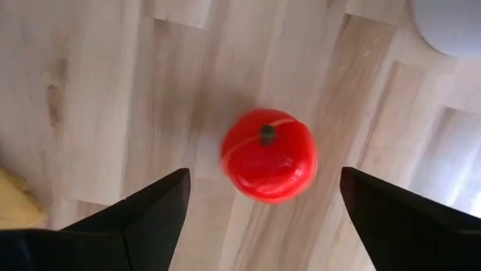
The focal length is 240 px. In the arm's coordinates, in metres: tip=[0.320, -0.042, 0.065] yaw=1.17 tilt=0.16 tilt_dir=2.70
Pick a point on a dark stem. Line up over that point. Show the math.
Dark stem: pixel (267, 134)
Spot straight below the gripper: (264, 162)
Gap right in the picture ~ 0.002 m
Gap up in the picture ~ 0.016 m
Picture right, in the arm's axes = (cos(yaw), sin(yaw)) = (cos(1.17), sin(1.17)) = (0.390, 0.921)
Picture up, in the arm's axes = (-sin(yaw), cos(yaw)) = (-0.921, 0.390)
Move = gap right * picture right + gap up * picture up = 0.002 * (0.390, 0.921) + 0.016 * (-0.921, 0.390) = (-0.014, 0.008) m
Goal = tip + move = (0.320, -0.042) + (-0.014, 0.008) = (0.306, -0.034) m
Distance to move = sqrt((-0.014)**2 + 0.008**2) = 0.016 m
Already lined up (within 0.02 m)? 0.016 < 0.02, so yes
